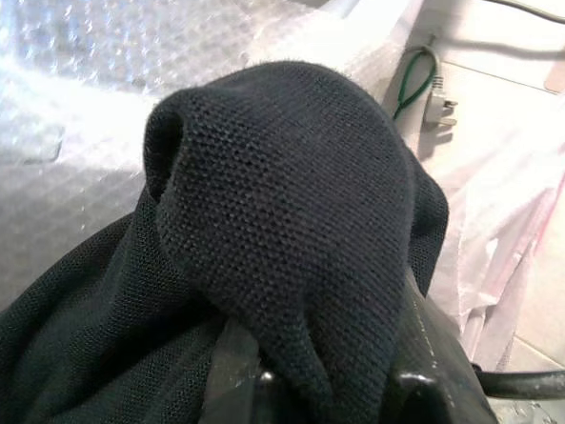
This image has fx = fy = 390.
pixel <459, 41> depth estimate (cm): 50.9
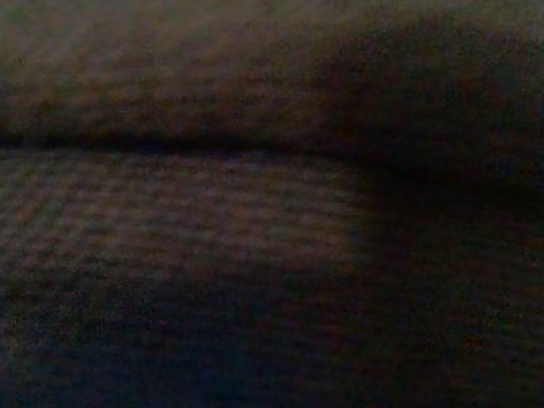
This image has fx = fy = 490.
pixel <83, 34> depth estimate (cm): 6.9
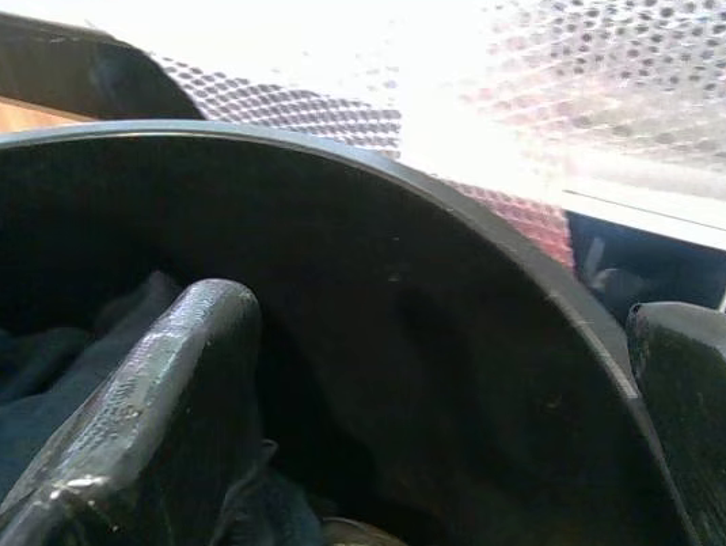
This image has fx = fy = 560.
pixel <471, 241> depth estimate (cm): 17.2
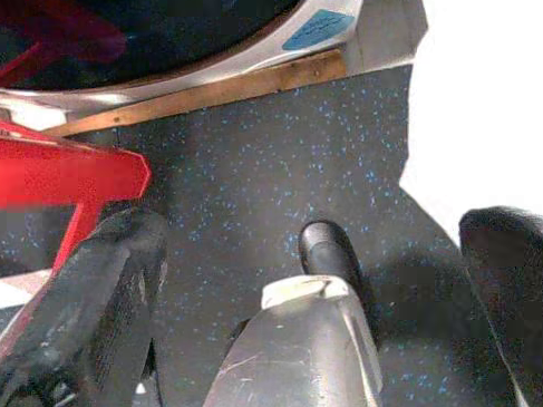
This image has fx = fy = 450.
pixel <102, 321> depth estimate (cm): 6.0
